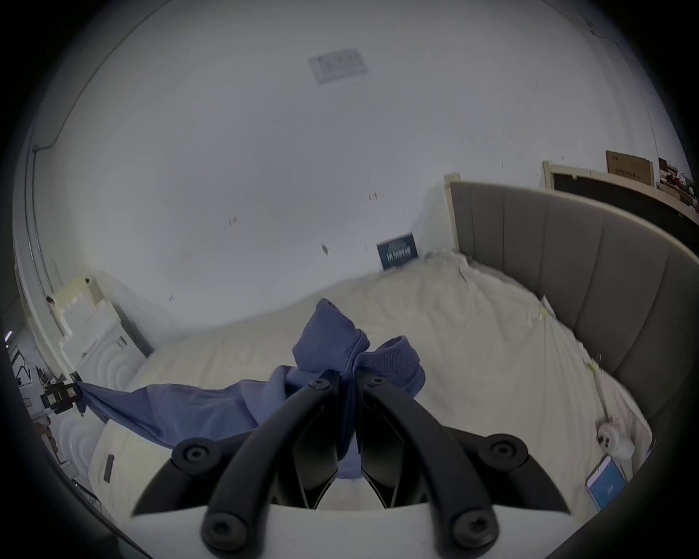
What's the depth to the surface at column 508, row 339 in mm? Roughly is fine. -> 366 millimeters
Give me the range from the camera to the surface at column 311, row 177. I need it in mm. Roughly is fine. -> 769 millimeters
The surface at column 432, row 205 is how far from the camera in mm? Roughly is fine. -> 855 millimeters
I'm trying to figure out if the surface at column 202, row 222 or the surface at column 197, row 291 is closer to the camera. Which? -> The surface at column 202, row 222
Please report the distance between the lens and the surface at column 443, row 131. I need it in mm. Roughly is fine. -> 708 millimeters
